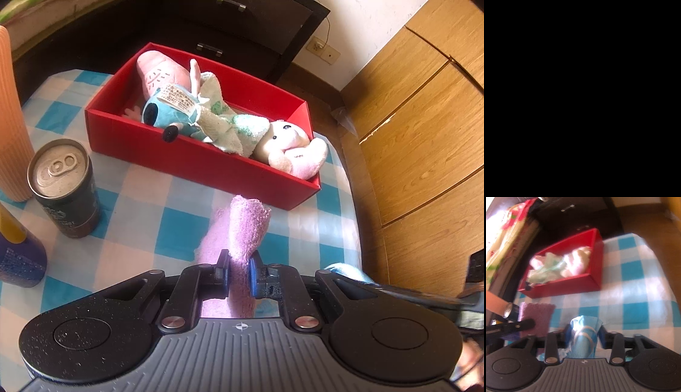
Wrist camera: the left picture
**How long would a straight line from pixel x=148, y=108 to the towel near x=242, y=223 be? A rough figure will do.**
14 cm.

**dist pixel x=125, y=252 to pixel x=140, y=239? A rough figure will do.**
2 cm.

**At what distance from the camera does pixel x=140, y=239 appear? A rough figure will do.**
22 cm.

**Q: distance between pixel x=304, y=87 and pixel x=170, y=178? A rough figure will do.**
112 cm.

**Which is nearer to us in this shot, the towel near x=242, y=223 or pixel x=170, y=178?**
The towel near x=242, y=223.

